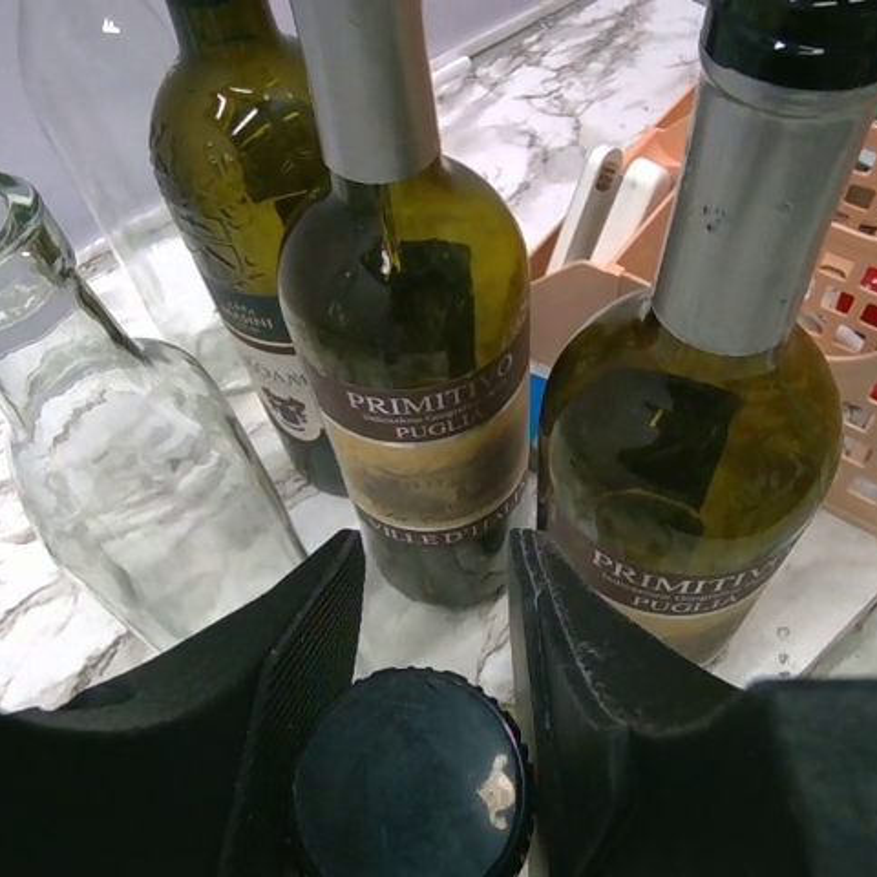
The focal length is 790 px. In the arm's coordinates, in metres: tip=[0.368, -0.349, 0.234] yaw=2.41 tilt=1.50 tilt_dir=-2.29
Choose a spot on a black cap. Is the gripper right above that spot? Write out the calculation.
Black cap: pixel (415, 766)
Where the gripper would land: (483, 802)
Offset right in the picture ≈ 0.002 m
Offset up in the picture ≈ -0.049 m (measured parallel to the ground, though from here the point appears above the landing spot)
Picture right, in the arm's axes = (cos(yaw), sin(yaw)) = (cos(2.41), sin(2.41)) = (-0.744, 0.668)
Picture up, in the arm's axes = (-sin(yaw), cos(yaw)) = (-0.668, -0.744)
Move = offset right × picture right + offset up × picture up = 0.002 × (-0.744, 0.668) + (-0.049) × (-0.668, -0.744) = (0.031, 0.038) m
New position = tip + move = (0.368, -0.349) + (0.031, 0.038) = (0.399, -0.311) m
Length of the move = √(0.031² + 0.038²) = 0.049 m
Lined up (within 0.02 m)? 0.049 ≥ 0.02, so no
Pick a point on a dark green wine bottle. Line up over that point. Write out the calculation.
Dark green wine bottle: pixel (231, 137)
Where the gripper would land: (483, 802)
Offset right in the picture ≈ -0.067 m
Offset up in the picture ≈ 0.147 m
Picture right, in the arm's axes = (cos(yaw), sin(yaw)) = (cos(2.41), sin(2.41)) = (-0.744, 0.668)
Picture up, in the arm's axes = (-sin(yaw), cos(yaw)) = (-0.668, -0.744)
Move = offset right × picture right + offset up × picture up = -0.067 × (-0.744, 0.668) + 0.147 × (-0.668, -0.744) = (-0.048, -0.154) m
New position = tip + move = (0.368, -0.349) + (-0.048, -0.154) = (0.320, -0.503) m
Length of the move = √((-0.048)² + (-0.154)²) = 0.161 m
Already lined up (within 0.02 m)? 0.161 ≥ 0.02, so no
